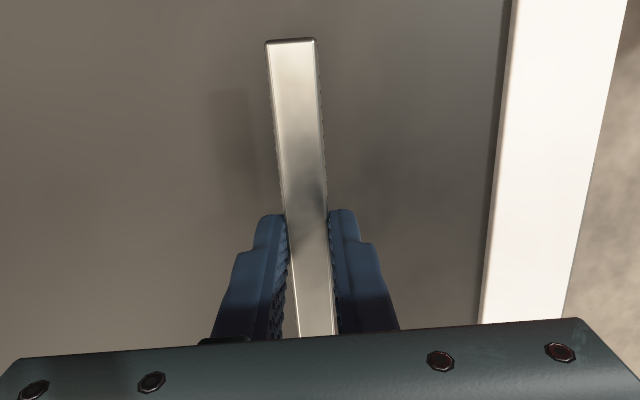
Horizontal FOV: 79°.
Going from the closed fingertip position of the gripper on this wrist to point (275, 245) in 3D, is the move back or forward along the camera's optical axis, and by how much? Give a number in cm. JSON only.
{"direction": "back", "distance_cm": 2.8}

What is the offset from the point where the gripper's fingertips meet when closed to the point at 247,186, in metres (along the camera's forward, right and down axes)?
(0.049, -0.035, -0.021)

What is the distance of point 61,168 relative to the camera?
206mm

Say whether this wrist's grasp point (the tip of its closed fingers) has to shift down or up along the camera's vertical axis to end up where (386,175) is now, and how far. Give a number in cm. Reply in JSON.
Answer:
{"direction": "up", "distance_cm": 2.7}

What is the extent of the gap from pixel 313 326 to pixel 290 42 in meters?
0.118

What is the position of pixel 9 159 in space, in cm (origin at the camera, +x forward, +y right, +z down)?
(20.4, -16.4, -2.1)

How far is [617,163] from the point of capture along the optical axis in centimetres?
111.2

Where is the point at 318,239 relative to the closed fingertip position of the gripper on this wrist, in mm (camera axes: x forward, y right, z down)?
(-7, 4, 2)

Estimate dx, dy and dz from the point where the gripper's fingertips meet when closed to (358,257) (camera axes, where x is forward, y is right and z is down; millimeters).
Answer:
(-41, 17, 4)

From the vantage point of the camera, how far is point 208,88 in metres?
0.192

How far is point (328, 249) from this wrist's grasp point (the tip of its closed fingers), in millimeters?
12

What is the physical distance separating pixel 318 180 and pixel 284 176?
13mm

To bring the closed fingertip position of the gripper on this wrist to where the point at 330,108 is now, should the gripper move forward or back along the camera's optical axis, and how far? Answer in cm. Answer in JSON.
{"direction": "forward", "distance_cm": 3.4}

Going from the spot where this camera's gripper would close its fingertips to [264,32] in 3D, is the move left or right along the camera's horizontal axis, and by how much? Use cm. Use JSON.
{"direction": "left", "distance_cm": 2.1}

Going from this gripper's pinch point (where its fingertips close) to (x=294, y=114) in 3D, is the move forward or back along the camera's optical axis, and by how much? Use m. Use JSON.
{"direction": "back", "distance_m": 0.026}

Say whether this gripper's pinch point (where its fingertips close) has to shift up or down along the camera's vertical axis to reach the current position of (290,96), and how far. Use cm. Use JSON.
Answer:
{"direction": "up", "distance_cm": 5.0}

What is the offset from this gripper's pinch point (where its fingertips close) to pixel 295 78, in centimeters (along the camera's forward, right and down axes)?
(-3.1, -0.3, -5.6)

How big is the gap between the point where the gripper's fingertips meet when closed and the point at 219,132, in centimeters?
7.8

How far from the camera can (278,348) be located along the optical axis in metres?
0.073

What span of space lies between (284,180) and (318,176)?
0.013m
